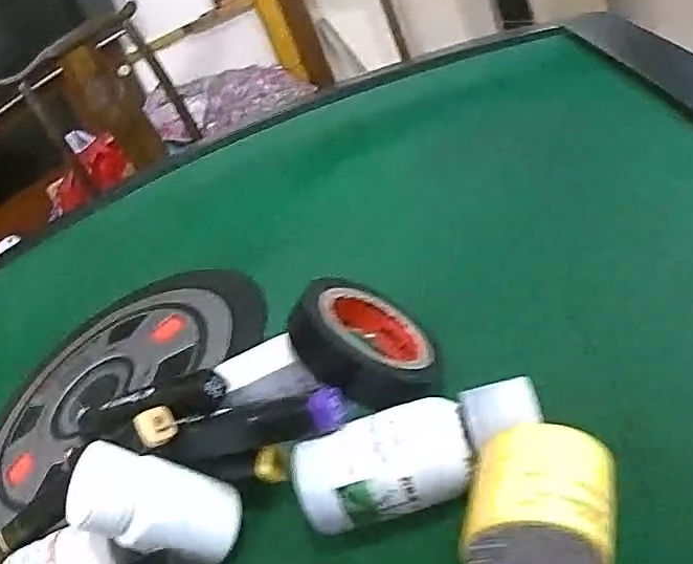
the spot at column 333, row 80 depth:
2196 mm
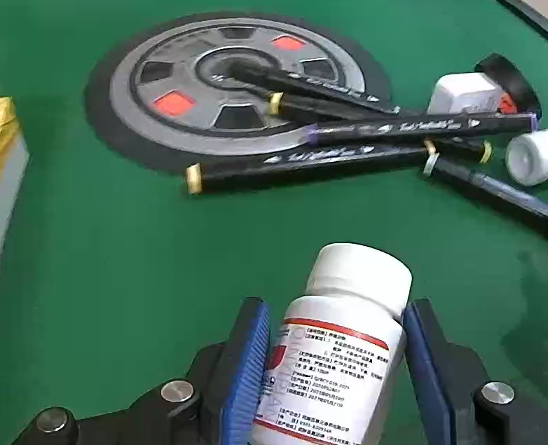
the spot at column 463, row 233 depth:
228 mm
